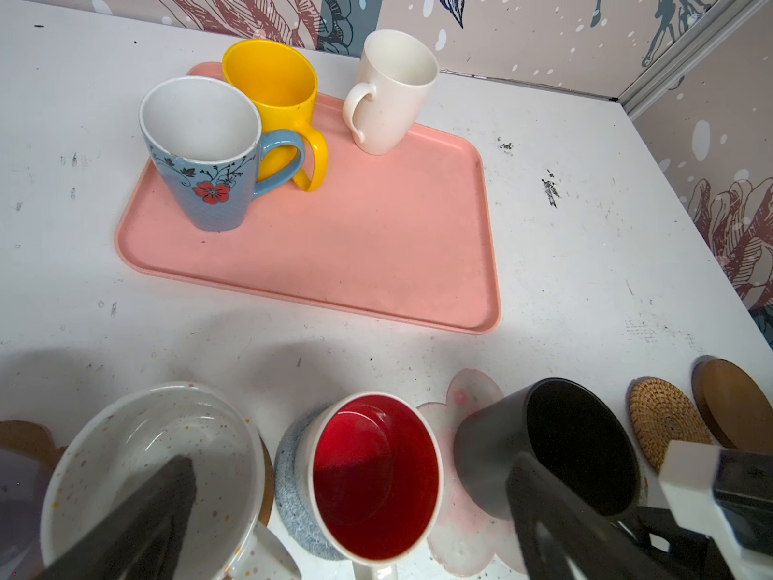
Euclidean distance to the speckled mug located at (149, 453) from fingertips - 19.4 cm
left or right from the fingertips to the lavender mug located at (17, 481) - left
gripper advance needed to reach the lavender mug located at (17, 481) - 4.8 cm
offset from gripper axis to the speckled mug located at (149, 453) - left by 13.4 cm, then down by 10.8 cm
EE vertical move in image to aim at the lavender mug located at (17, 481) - down
